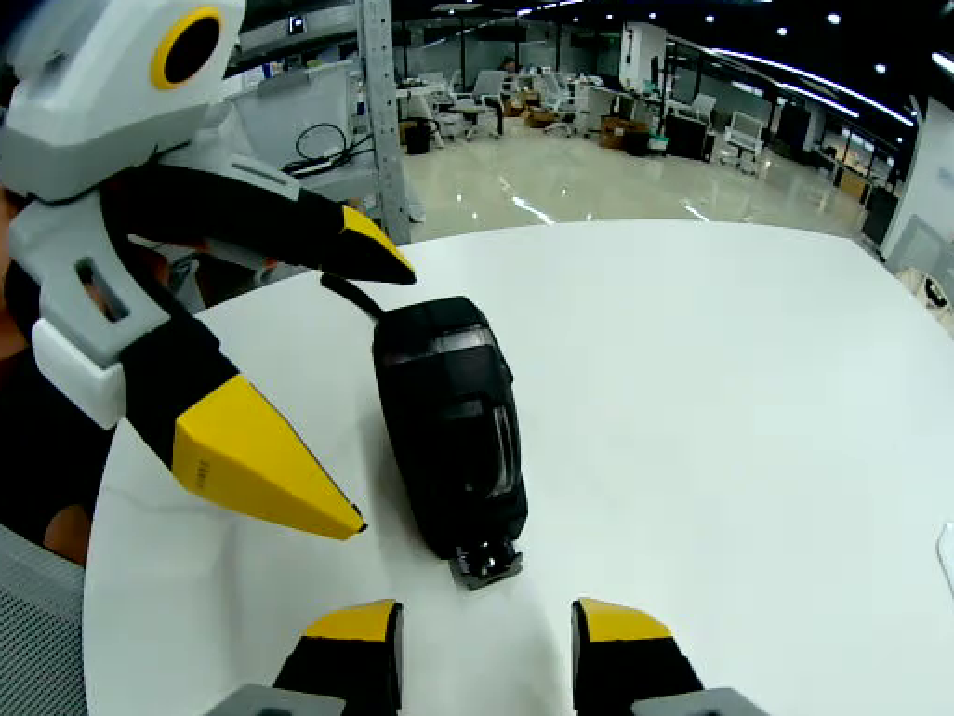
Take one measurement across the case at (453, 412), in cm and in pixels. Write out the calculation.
Real size ≈ 4.6 cm
Opposite edges: (389, 438), (512, 390)
Size in pixels = √((512 - 389)² + (438 - 390)²) = 132 px
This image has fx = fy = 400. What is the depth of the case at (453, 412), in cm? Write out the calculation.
Distance from the camera = focal length · real size / size in pixels = 400 · 4.6 / 132 = 13.9 cm
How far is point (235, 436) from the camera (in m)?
0.070
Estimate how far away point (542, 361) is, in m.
0.243
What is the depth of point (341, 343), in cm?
25.8
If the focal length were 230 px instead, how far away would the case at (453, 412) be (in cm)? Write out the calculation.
Distance from the camera = focal length · real size / size in pixels = 230 · 4.6 / 132 = 8.0 cm
